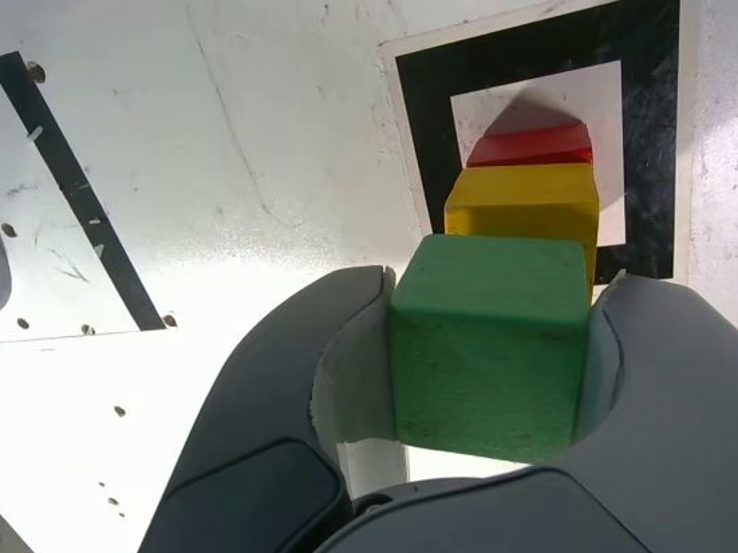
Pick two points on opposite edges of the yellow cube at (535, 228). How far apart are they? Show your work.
Real span ≈ 3.9 cm
Edges: (445, 228), (596, 228)
Span in pixels = 596 − 445 = 151 px
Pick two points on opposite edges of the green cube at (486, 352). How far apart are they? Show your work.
Real span ≈ 4.9 cm
Edges: (481, 456), (492, 238)
Span in pixels = √((492 − 481)² + (456 − 238)²) = 218 px
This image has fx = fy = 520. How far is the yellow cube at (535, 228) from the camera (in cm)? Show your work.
Distance from the camera = focal length × real span ÷ span in pixels = 520 × 3.9 ÷ 151 = 13.4 cm
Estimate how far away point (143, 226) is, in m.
0.271
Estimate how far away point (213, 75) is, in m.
0.220
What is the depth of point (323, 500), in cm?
6.6
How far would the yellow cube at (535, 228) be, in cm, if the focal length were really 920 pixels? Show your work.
Distance from the camera = focal length × real span ÷ span in pixels = 920 × 3.9 ÷ 151 = 23.8 cm
